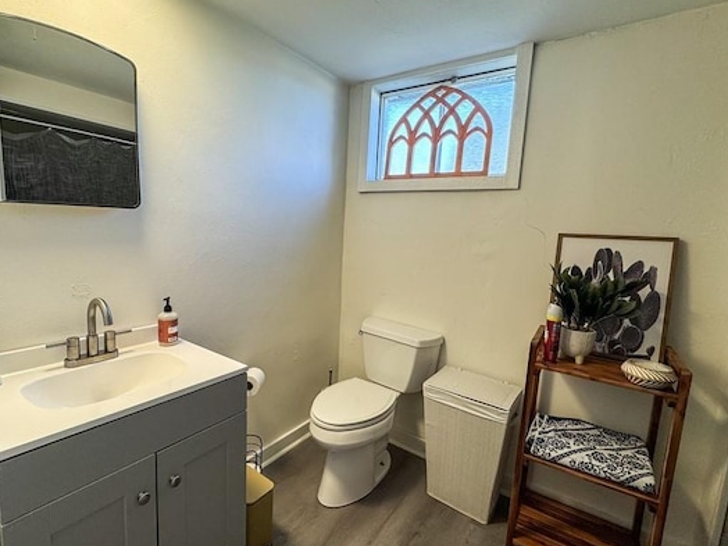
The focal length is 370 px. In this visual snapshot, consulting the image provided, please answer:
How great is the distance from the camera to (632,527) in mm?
1622

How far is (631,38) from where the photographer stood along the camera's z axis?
1.52 meters

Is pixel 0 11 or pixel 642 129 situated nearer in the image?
pixel 0 11

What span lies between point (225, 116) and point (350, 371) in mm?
1667

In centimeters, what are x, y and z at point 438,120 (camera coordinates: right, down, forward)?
(41, -85, 206)

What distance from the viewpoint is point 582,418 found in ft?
5.61

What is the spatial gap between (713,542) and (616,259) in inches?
41.9

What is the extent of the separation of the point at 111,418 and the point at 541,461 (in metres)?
1.48

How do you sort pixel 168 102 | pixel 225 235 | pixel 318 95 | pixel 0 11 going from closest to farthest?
1. pixel 0 11
2. pixel 168 102
3. pixel 225 235
4. pixel 318 95

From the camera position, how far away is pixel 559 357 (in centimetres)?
153

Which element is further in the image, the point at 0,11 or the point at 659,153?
the point at 659,153

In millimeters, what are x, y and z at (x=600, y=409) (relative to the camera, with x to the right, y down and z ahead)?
(1039, 599, 1669)

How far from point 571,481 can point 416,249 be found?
133 cm

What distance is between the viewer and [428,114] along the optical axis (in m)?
2.09

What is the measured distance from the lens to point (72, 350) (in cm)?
118

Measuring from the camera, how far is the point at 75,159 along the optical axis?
45.3 inches

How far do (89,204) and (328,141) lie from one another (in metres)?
1.30

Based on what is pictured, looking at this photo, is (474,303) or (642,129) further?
(474,303)

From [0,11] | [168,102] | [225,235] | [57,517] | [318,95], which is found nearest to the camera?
[57,517]

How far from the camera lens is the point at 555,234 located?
1717 mm

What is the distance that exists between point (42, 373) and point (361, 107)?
77.4 inches

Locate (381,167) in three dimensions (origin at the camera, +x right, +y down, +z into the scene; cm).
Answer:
(10, -64, 226)

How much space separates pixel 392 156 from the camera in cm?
223
